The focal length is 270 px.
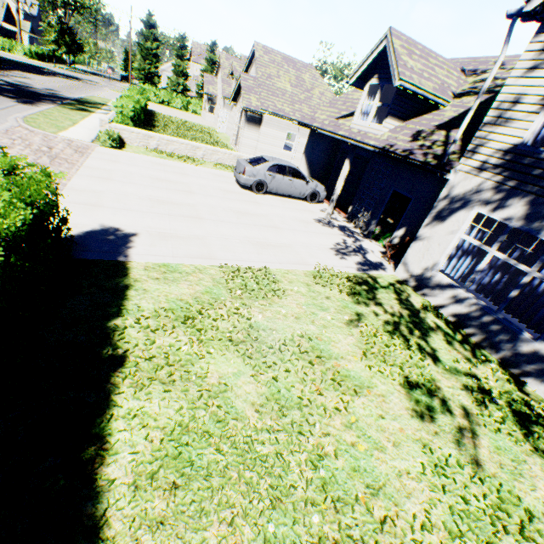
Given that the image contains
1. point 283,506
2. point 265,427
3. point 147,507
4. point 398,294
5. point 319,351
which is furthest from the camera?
point 398,294

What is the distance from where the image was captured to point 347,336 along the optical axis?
18.8 feet

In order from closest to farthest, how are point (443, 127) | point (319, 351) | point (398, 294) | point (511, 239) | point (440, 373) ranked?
point (319, 351), point (440, 373), point (511, 239), point (398, 294), point (443, 127)

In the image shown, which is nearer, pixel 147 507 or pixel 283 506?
pixel 147 507

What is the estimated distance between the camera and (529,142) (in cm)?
640

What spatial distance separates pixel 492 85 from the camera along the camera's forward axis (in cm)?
978

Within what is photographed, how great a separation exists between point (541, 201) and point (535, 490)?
5481mm

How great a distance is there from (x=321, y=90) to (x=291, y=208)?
17.5 metres

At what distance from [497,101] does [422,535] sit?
8.95m

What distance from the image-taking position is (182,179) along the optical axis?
465 inches

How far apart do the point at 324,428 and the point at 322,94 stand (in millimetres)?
26836

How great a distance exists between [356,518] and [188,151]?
17.0 m

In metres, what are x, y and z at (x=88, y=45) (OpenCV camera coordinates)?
(-45.79, -56.63, 68.00)

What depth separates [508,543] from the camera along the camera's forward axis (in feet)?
10.6

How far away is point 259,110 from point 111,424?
21.7 metres

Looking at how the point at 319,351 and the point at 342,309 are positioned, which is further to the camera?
the point at 342,309

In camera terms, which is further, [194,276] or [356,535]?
[194,276]

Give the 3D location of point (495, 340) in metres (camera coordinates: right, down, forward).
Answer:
(5.39, 1.65, 6.57)

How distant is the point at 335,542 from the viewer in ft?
9.17

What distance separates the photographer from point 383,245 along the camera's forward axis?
1142cm

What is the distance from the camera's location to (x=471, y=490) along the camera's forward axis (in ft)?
11.9

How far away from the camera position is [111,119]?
594 inches

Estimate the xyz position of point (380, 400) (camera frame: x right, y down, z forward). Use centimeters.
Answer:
(180, 214, 451)
